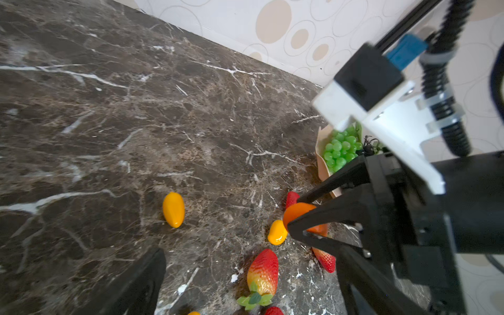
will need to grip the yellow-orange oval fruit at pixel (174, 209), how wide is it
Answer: 2.3 centimeters
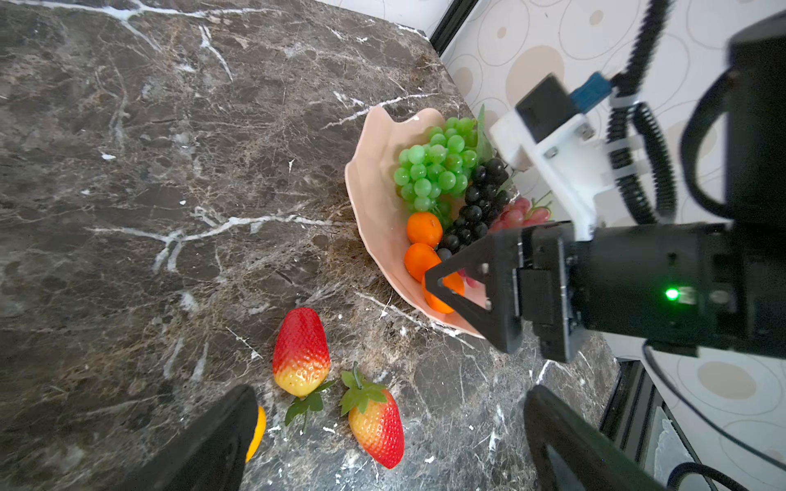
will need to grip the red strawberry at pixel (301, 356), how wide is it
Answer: 4.0 centimeters
